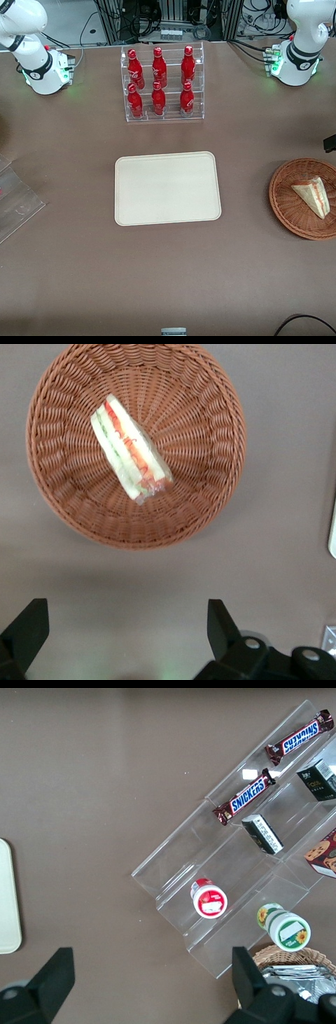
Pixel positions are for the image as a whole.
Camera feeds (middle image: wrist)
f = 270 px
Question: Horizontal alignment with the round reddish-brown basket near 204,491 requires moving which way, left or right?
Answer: For the round reddish-brown basket near 204,491, it's right.

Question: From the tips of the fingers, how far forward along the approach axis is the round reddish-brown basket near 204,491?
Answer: About 9.9 in along the axis.

